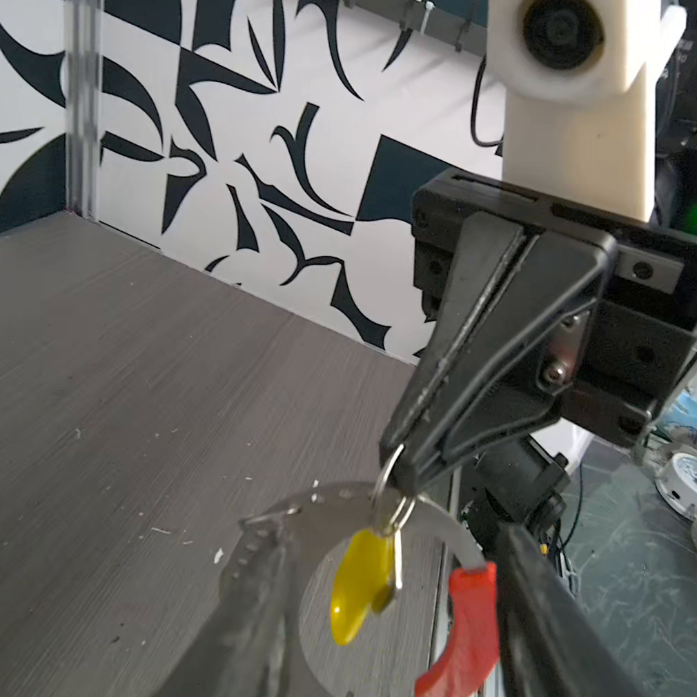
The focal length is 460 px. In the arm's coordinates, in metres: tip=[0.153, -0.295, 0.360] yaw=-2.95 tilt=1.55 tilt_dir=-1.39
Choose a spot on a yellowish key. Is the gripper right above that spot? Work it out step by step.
Yellowish key: at (363, 584)
Going straight down, the gripper lands: below the image
Error right in the image ≈ 0.001 m
Error up in the image ≈ 0.010 m
Image right, in the arm's axes = (cos(yaw), sin(yaw)) = (cos(-2.95), sin(-2.95)) = (-0.982, -0.190)
Image up, in the arm's axes = (-sin(yaw), cos(yaw)) = (0.190, -0.982)
Move = error right * image right + error up * image up = 0.001 * (-0.982, -0.190) + 0.010 * (0.190, -0.982) = (0.001, -0.010) m
New position = tip + move = (0.153, -0.295) + (0.001, -0.010) = (0.154, -0.305) m
Distance to move = sqrt(0.001^2 + (-0.010)^2) = 0.010 m
Lined up (within 0.02 m)? 0.010 < 0.02, so yes
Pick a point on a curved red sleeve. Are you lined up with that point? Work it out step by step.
Curved red sleeve: at (459, 635)
Going straight down, the gripper lands: below the image
Error right in the image ≈ 0.019 m
Error up in the image ≈ -0.005 m (as if seen from straight overhead; perspective puts the point's pixel above the landing spot)
Image right, in the arm's axes = (cos(yaw), sin(yaw)) = (cos(-2.95), sin(-2.95)) = (-0.982, -0.190)
Image up, in the arm's axes = (-sin(yaw), cos(yaw)) = (0.190, -0.982)
Move = error right * image right + error up * image up = 0.019 * (-0.982, -0.190) + (-0.005) * (0.190, -0.982) = (-0.020, 0.001) m
New position = tip + move = (0.153, -0.295) + (-0.020, 0.001) = (0.133, -0.294) m
Distance to move = sqrt((-0.020)^2 + 0.001^2) = 0.02002 m
Lined up (within 0.02 m)? 0.02002 >= 0.02, so no
